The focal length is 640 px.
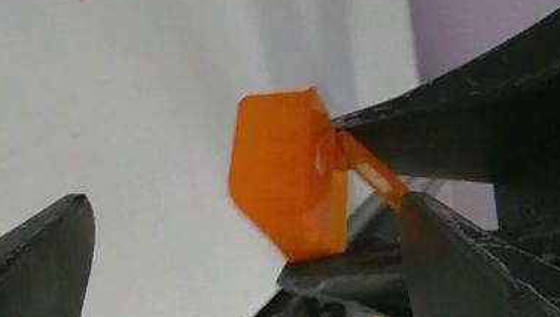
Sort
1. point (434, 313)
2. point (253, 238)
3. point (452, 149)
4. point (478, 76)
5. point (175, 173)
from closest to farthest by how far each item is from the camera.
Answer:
point (434, 313) → point (478, 76) → point (452, 149) → point (175, 173) → point (253, 238)

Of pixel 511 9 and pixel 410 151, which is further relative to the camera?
pixel 511 9

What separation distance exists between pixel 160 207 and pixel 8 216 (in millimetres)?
103

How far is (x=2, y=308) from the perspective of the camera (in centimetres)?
9.3

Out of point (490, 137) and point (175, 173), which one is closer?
point (490, 137)

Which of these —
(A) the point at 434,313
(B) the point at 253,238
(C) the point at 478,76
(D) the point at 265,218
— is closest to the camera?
(A) the point at 434,313

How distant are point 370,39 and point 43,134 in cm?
41.5

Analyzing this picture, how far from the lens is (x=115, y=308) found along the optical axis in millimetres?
346

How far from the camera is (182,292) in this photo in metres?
0.39

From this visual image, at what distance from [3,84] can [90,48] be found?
5.7 cm

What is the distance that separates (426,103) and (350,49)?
0.42 metres

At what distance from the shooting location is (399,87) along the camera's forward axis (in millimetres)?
717

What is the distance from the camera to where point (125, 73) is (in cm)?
35.0

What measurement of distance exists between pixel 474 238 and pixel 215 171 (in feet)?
1.05

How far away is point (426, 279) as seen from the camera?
0.412ft

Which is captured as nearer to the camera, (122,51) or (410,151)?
(410,151)

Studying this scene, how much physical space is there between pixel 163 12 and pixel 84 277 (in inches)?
10.48

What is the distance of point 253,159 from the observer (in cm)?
17.0

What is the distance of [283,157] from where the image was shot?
6.63 inches

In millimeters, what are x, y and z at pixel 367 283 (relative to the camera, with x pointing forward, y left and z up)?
(187, -25, -36)

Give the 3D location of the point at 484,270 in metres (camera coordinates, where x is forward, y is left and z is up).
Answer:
(0.096, -0.030, -0.016)

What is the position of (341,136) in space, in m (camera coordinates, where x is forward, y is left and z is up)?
(0.196, -0.019, 0.007)

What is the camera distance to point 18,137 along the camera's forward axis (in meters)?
0.29
